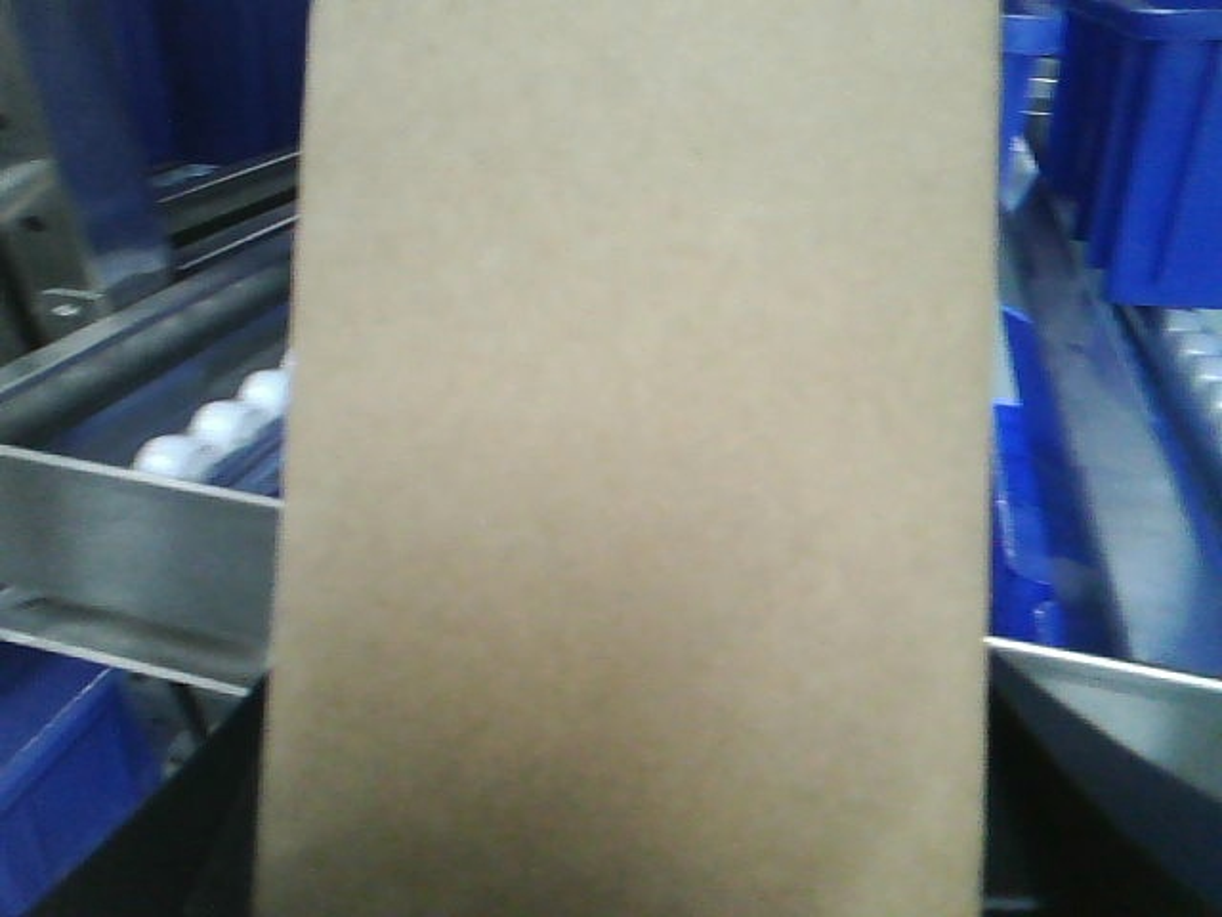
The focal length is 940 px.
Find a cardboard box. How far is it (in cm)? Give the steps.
Location: (631, 480)
Edges: (288, 450), (988, 466)
Size in pixels = √((988 − 288)² + (466 − 450)²) = 700 px
True size ≈ 5.8 cm
Distance = focal length × true size ÷ size in pixels = 940 × 5.8 ÷ 700 = 7.8 cm
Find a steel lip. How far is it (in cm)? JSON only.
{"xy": [134, 553], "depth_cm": 36.3}
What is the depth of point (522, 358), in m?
0.077
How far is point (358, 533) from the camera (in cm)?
7.8
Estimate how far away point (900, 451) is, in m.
0.077
